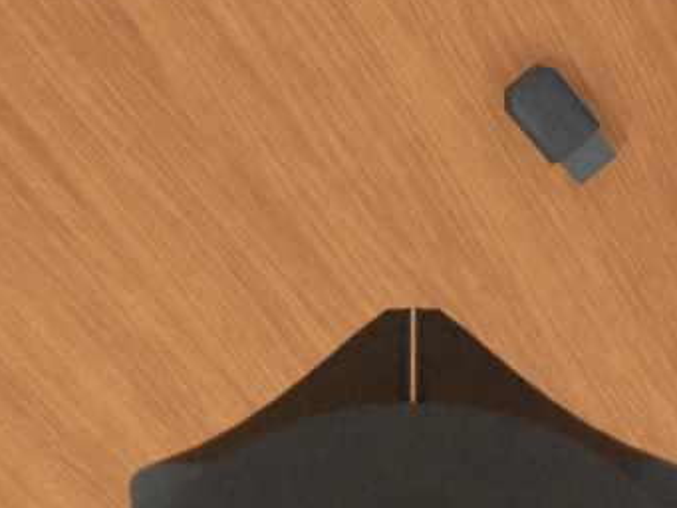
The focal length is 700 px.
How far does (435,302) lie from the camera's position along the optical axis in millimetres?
321

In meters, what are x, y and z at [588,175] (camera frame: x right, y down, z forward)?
(0.105, -0.033, 0.279)

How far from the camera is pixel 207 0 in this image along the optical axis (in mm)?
278

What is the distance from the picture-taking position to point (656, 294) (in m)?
0.31

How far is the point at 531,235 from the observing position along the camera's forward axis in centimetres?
30.5

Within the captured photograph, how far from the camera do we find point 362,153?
29.7cm

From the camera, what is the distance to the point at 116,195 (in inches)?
12.29

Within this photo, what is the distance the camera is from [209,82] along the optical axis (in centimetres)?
29.0

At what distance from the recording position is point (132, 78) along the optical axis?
0.959 ft

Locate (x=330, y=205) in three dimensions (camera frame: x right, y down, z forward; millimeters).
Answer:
(-3, -22, 307)
